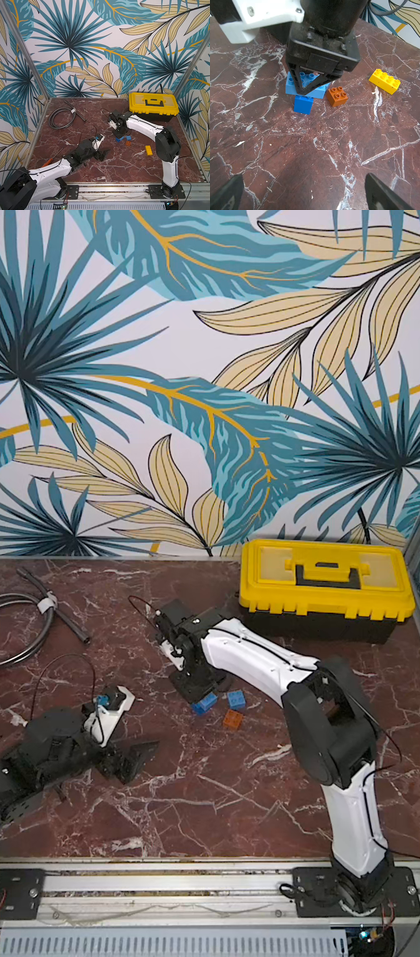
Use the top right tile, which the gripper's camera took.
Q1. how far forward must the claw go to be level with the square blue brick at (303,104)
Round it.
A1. Around 14 cm

